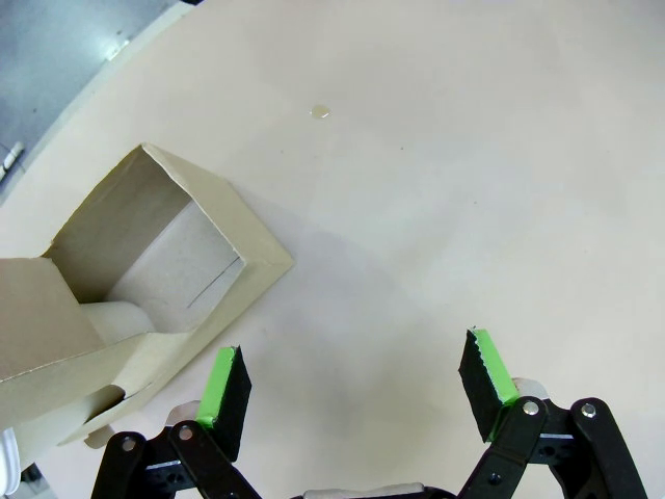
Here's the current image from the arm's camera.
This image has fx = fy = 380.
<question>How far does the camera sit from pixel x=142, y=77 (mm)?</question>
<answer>271mm</answer>
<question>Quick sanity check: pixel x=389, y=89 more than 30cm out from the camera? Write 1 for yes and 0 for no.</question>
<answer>0</answer>
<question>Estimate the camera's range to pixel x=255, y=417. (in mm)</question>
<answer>244mm</answer>
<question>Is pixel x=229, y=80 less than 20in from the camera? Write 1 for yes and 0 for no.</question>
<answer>1</answer>
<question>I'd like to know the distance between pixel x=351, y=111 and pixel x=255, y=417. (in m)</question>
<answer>0.221m</answer>
